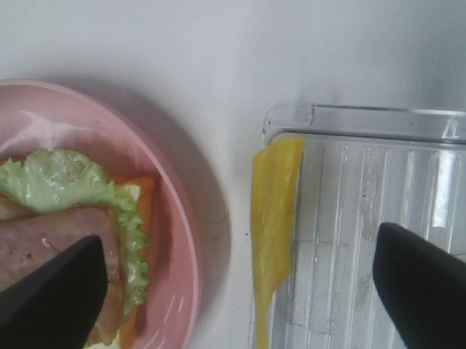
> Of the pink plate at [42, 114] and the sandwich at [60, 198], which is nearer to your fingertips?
The sandwich
